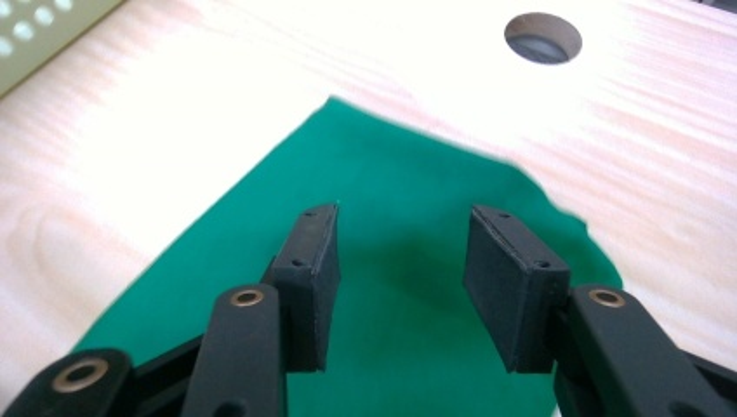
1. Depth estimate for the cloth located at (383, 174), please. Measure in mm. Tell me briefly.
Approximately 202 mm.
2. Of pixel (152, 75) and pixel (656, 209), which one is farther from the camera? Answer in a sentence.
That's pixel (152, 75).
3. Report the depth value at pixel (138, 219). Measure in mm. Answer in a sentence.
That's 194 mm.
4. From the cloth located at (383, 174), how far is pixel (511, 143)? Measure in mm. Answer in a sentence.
I'd say 75 mm.
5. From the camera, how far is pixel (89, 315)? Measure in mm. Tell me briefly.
Close to 174 mm.
